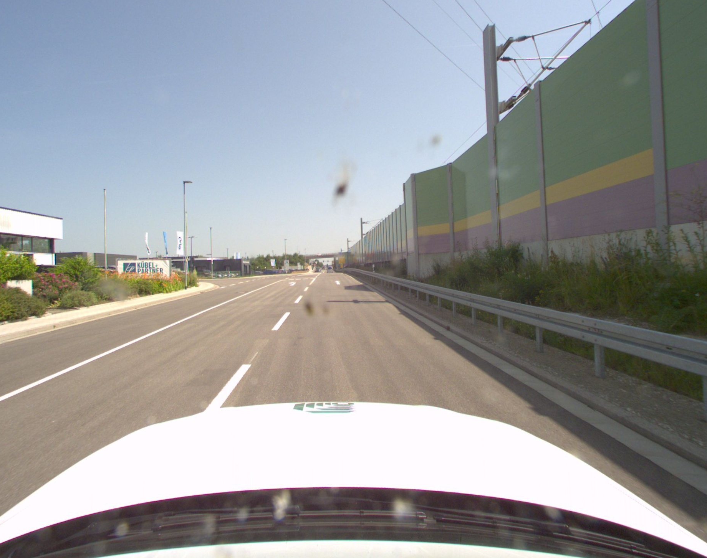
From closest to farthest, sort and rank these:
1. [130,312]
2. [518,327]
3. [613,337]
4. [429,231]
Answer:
[613,337]
[518,327]
[130,312]
[429,231]

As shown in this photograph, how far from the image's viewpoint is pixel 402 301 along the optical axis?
577 inches

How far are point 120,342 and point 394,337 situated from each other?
6.06m

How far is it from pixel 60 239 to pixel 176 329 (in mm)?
36493

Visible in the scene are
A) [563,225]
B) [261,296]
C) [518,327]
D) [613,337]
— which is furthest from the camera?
[261,296]

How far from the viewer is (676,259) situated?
625 cm

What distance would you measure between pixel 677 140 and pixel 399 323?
252 inches

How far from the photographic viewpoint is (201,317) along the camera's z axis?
453 inches

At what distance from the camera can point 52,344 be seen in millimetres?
8090

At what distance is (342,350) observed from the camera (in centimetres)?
665

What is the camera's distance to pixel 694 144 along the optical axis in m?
6.83

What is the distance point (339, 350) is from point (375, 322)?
332 centimetres

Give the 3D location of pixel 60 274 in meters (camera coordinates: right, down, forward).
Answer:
(-12.69, -0.18, 14.96)

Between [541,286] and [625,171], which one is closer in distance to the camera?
[625,171]

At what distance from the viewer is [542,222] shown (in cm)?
1132

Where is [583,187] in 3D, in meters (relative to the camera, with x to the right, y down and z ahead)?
(5.55, -2.22, 9.58)

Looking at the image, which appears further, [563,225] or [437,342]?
[563,225]

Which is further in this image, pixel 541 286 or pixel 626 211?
pixel 541 286

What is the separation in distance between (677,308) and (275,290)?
1906 centimetres

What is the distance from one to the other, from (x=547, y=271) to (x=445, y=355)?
4.83 metres

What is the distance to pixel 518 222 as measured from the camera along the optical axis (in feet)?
42.7

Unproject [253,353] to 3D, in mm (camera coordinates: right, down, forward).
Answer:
(-1805, 1296, 6528)

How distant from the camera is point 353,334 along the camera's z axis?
8178mm
